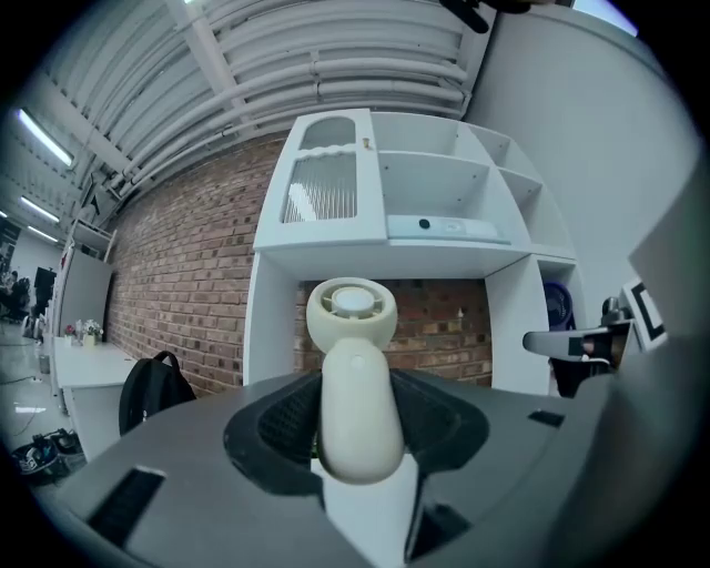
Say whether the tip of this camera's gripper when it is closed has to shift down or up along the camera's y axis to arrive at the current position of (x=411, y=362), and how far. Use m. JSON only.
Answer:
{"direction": "down", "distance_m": 0.236}

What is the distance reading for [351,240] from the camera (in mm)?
343

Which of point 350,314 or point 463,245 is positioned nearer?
point 350,314

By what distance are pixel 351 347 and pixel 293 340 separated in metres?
0.52

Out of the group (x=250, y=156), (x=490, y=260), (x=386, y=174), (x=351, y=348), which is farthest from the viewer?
(x=250, y=156)

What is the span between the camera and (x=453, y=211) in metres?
0.63

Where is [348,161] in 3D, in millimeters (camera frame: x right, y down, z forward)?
(-18, -356, 418)

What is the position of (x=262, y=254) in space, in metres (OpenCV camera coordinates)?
(-0.227, -0.075, 0.376)

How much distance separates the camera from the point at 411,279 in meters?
0.66

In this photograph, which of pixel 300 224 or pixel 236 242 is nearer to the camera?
pixel 300 224

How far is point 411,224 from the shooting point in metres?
0.36

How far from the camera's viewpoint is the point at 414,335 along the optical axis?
60.5 centimetres

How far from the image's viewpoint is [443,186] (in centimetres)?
53.9

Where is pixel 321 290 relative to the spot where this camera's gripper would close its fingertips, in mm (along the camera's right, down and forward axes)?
(-34, -50, 15)

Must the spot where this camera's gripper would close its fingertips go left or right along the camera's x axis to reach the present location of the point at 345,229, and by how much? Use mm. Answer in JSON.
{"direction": "left", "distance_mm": 29}

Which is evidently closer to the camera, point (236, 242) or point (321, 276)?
point (321, 276)

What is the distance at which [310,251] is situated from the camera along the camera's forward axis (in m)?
0.38

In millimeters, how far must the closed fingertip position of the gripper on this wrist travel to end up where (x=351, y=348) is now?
20

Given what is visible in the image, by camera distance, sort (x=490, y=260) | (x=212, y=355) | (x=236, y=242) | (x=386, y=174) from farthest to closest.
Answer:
1. (x=236, y=242)
2. (x=212, y=355)
3. (x=386, y=174)
4. (x=490, y=260)

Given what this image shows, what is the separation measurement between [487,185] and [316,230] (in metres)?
0.60

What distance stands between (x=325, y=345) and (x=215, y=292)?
892mm

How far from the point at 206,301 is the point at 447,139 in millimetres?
1408

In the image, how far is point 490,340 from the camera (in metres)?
0.58

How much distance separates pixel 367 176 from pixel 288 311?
0.46 meters

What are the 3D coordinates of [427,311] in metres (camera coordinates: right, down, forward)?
(0.283, 0.102, 0.624)

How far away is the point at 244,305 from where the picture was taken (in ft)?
2.20

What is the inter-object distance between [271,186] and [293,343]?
49.6 centimetres
